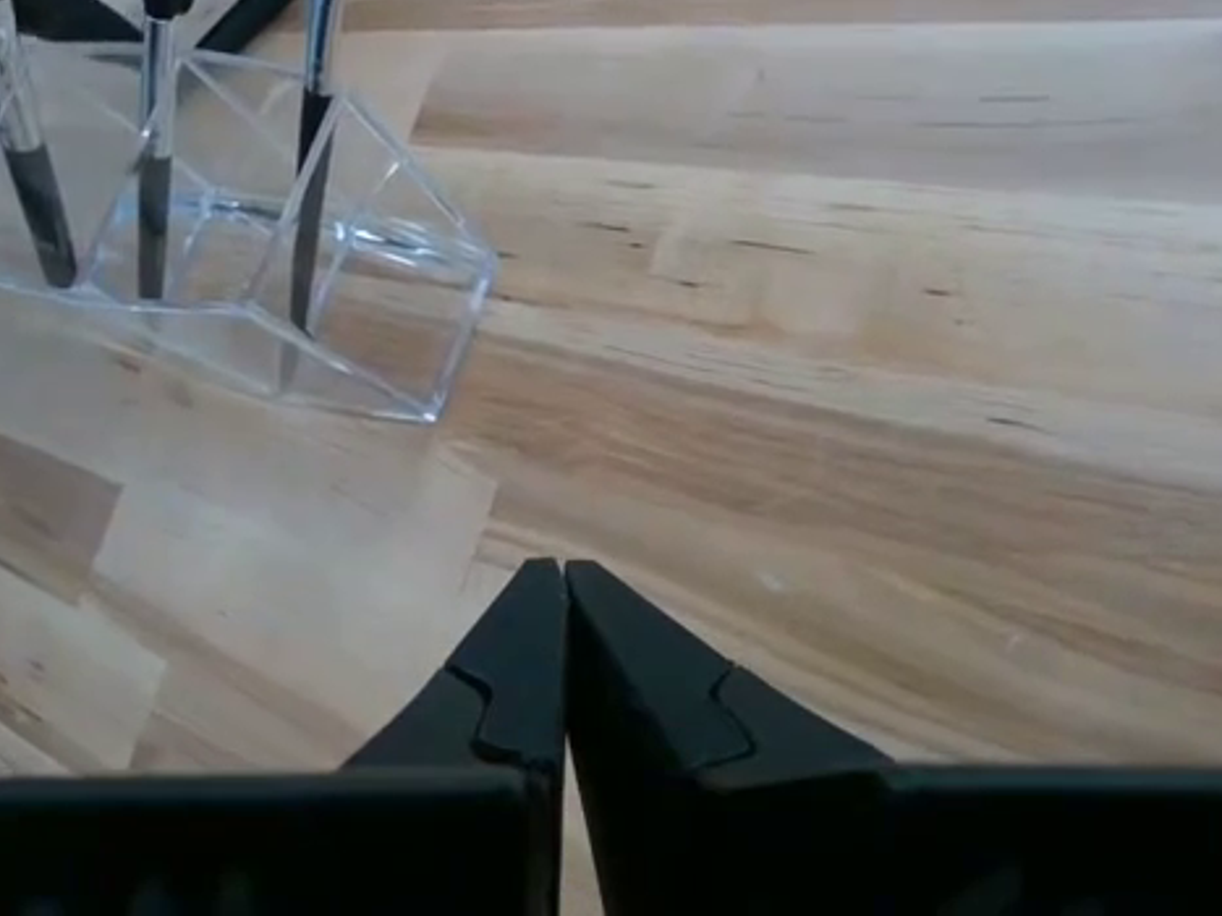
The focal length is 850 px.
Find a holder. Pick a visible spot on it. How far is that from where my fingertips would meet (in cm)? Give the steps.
Where the fingertips would meet: pixel (572, 589), depth ≈ 10.9 cm
Holder: pixel (399, 260), depth ≈ 26.3 cm
Forward = object depth - fingertip depth = 26.3 - 10.9 = 15.4 cm
Right of the fingertips ≈ -3.9 cm
Down from the fingertips ≈ -7.5 cm
Distance = sqrt(forward^2 + right^2 + down^2) = sqrt(15.4^2 + (-3.9)^2 + (-7.5)^2) = 17.6 cm
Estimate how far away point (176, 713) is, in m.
0.25
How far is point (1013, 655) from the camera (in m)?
0.17
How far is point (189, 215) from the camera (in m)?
0.31
